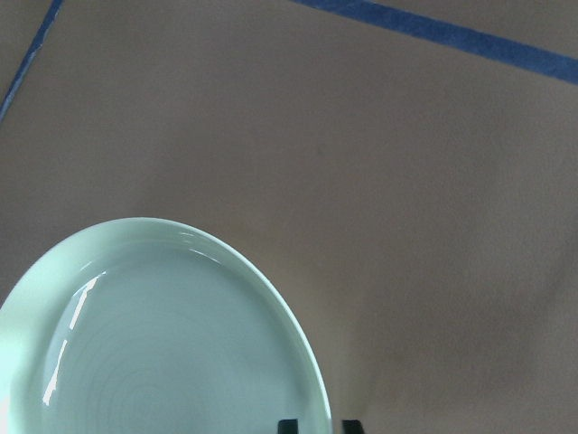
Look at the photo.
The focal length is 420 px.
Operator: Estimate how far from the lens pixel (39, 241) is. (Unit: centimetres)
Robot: 24.8 cm
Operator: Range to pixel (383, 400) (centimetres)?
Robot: 17.6 cm
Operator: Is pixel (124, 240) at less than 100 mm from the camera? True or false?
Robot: False
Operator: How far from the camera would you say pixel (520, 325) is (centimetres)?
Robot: 16.5 cm
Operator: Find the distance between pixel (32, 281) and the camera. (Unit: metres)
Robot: 0.214 m
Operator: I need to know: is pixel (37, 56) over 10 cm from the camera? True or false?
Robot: True
